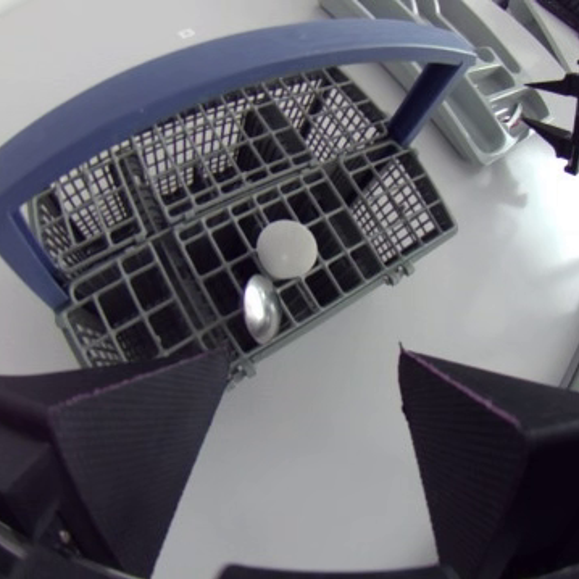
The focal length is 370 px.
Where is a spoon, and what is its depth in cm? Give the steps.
Pixel: (262, 315)
Opposite edges: (262, 276), (262, 344)
Size in the image = 344 − 276 = 68 px
Real size ≈ 2.9 cm
Distance = focal length × real size ÷ size in the image = 370 × 2.9 ÷ 68 = 15.8 cm
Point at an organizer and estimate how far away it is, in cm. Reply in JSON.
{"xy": [129, 194], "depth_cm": 15.7}
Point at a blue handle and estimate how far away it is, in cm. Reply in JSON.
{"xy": [208, 70], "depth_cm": 8.0}
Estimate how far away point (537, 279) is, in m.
0.408
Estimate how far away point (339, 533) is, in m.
0.244
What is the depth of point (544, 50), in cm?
70.8
